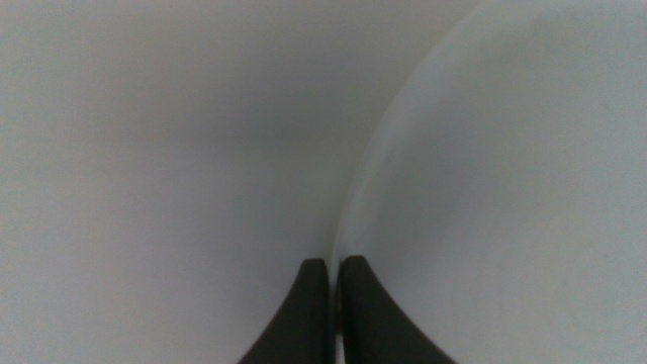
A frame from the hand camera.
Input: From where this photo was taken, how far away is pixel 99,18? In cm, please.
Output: About 11.1 cm
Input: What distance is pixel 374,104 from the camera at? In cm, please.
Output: About 12.2 cm
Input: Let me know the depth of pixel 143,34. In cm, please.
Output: About 11.3 cm
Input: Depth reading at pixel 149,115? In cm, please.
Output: About 11.5 cm
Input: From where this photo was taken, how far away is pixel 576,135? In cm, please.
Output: About 13.1 cm
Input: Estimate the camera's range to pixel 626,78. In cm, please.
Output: About 13.1 cm
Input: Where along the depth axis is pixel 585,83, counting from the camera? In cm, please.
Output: About 13.0 cm
